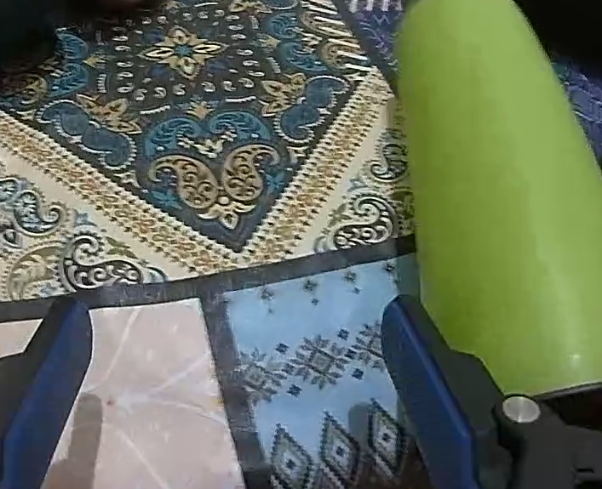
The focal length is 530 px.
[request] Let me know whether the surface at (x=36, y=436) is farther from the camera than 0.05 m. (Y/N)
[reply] Y
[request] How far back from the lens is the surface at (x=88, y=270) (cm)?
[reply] The surface at (x=88, y=270) sits about 16 cm away.
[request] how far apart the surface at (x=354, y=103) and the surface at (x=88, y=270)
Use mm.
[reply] roughly 130 mm
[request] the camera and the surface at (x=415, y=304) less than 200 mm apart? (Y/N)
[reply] Y
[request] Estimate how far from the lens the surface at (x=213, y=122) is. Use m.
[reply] The surface at (x=213, y=122) sits about 0.20 m away.
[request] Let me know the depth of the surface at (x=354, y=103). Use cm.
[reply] About 22 cm from the camera.
